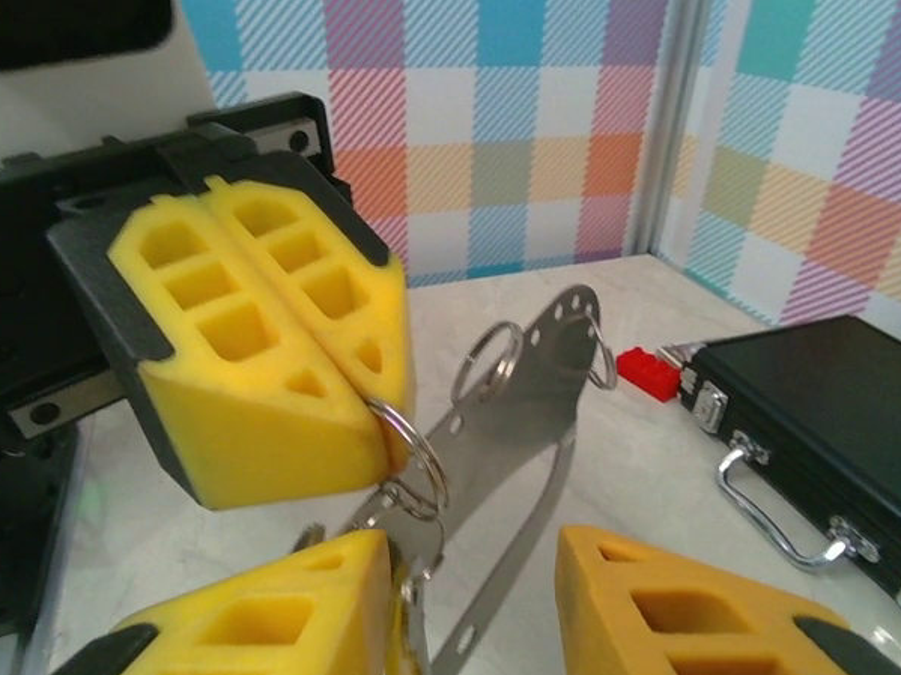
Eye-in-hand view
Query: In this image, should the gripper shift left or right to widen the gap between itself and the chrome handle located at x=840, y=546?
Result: left
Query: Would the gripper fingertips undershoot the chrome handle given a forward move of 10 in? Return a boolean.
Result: false
